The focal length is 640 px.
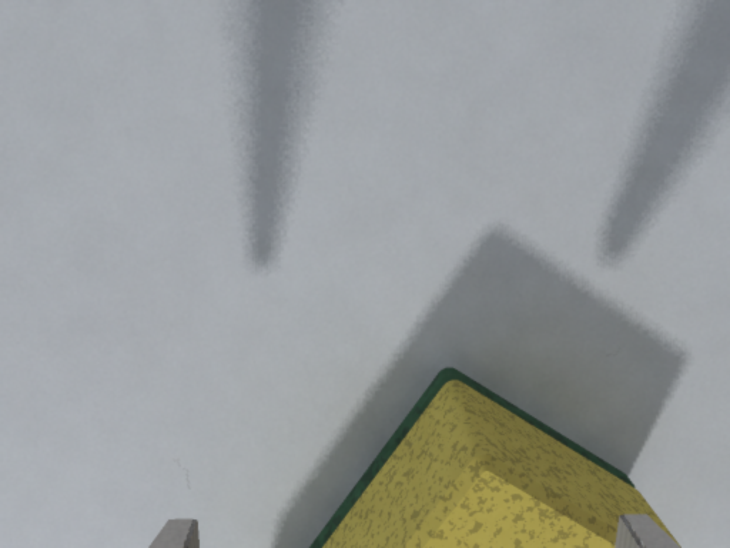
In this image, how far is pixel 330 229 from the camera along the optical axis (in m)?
0.140

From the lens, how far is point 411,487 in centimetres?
12.8

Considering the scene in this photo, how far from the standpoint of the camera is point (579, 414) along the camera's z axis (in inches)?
6.09

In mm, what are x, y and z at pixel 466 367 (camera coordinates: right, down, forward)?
(24, 22, 150)

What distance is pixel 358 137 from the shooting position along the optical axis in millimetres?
135

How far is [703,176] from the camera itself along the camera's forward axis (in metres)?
0.140

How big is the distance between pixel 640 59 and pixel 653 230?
37 mm

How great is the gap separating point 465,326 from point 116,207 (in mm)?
81

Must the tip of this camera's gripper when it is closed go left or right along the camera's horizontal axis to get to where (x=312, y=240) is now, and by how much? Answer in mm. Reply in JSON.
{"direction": "left", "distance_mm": 19}

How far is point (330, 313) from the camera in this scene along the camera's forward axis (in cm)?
14.5

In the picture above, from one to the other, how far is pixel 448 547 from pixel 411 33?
99 mm

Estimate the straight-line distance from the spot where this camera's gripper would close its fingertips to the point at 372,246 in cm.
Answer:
6.1

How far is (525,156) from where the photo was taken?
13.7cm

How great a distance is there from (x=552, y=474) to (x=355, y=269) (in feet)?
0.192

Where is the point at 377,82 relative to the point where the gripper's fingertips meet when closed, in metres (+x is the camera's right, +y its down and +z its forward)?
(-0.005, -0.084, 0.024)

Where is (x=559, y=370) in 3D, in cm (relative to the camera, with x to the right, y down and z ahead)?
(4.6, 2.3, 15.1)

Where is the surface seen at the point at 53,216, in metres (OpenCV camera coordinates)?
(-0.067, -0.012, 0.137)

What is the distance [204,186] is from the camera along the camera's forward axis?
136mm

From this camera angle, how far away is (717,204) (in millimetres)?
142

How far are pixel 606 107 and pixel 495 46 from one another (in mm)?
27

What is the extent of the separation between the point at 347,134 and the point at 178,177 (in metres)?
0.037
